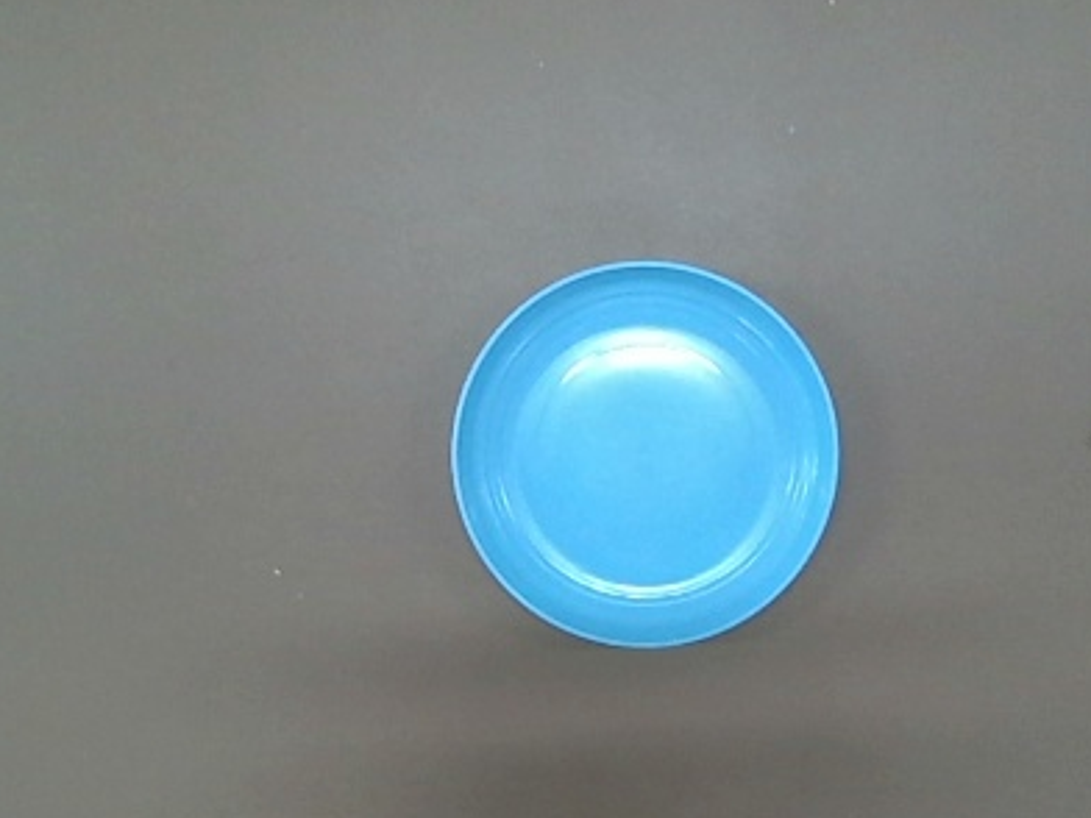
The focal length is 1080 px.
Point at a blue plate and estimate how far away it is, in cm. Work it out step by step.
Position in the image: (647, 421)
Edge pixels: (645, 262), (645, 646)
Apparent size = 646 - 262 = 384 px
Real size: about 19.6 cm
Depth = focal length * real size / apparent size = 1080 * 19.6 / 384 = 55.1 cm
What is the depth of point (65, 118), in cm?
56.2
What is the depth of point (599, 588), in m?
0.57
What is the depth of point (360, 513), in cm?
58.5
